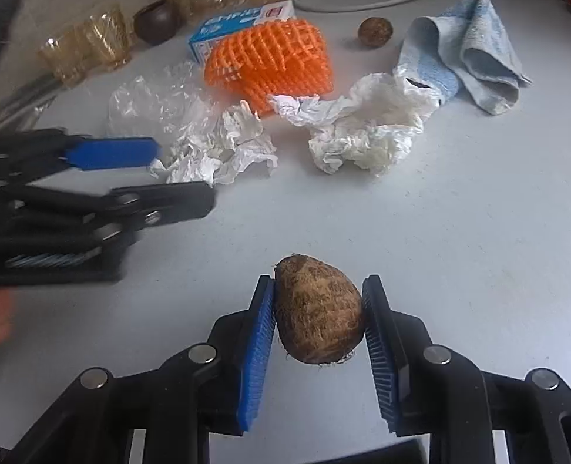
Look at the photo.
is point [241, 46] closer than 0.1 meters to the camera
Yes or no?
no
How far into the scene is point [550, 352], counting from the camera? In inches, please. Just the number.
4.9
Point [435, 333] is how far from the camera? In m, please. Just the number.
0.150
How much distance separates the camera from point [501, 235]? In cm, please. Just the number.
16.6
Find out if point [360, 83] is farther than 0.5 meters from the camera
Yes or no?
no
